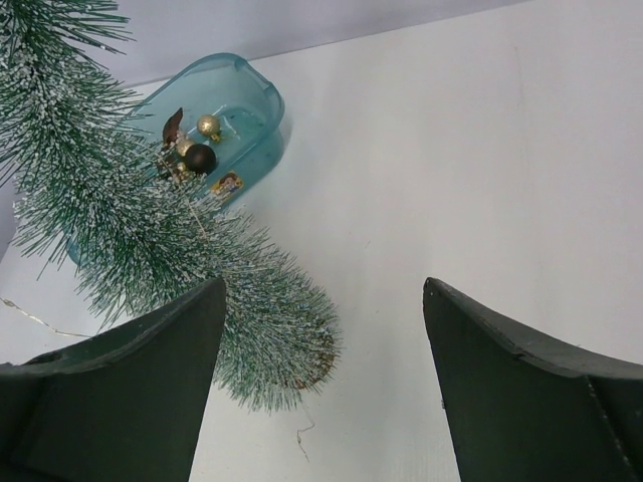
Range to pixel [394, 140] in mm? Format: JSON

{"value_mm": 539}

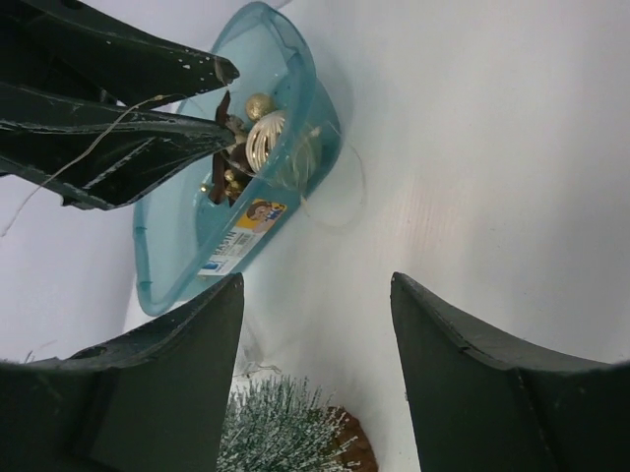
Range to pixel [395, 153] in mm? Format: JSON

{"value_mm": 338}

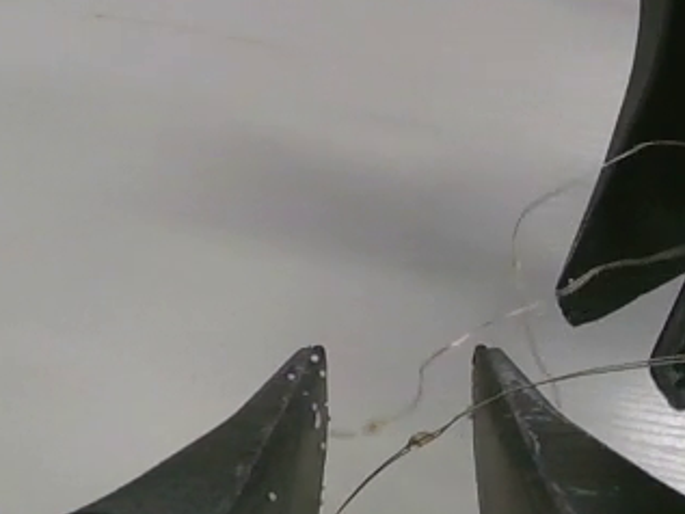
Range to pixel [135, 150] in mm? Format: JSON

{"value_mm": 407}

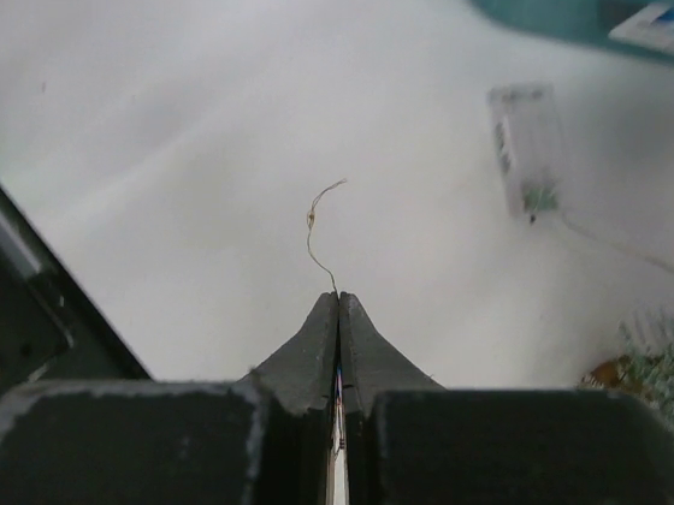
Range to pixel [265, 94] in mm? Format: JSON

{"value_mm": 274}

